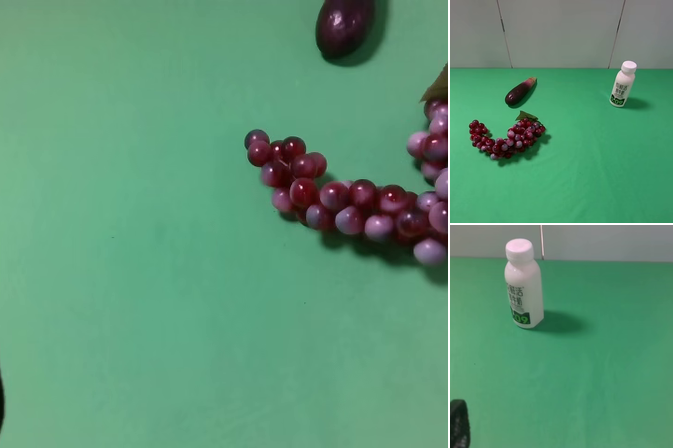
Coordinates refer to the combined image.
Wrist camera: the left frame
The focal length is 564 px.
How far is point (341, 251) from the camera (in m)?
0.347
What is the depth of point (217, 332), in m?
0.319
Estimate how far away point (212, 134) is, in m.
0.415
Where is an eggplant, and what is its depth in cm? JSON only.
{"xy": [344, 26], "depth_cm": 42.4}
